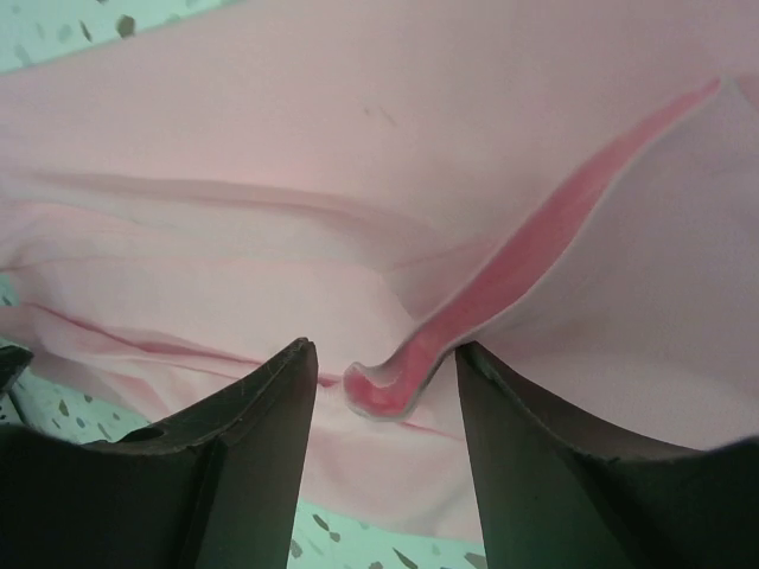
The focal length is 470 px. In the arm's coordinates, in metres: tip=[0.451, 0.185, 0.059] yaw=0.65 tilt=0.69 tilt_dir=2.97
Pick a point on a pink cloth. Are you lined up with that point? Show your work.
Pink cloth: at (238, 180)
Going straight down, the gripper lands at: (436, 302)
Error right in the picture ≈ -0.102 m
Error up in the picture ≈ 0.040 m
Picture right, in the arm's axes = (cos(yaw), sin(yaw)) = (cos(0.65), sin(0.65)) = (0.796, 0.605)
Picture up, in the arm's axes = (-sin(yaw), cos(yaw)) = (-0.605, 0.796)
Move = error right * picture right + error up * picture up = -0.102 * (0.796, 0.605) + 0.040 * (-0.605, 0.796) = (-0.105, -0.030) m
New position = tip + move = (0.451, 0.185) + (-0.105, -0.030) = (0.346, 0.155) m
Length of the move = sqrt((-0.105)^2 + (-0.030)^2) = 0.109 m
Lined up (within 0.02 m)? 0.109 >= 0.02, so no
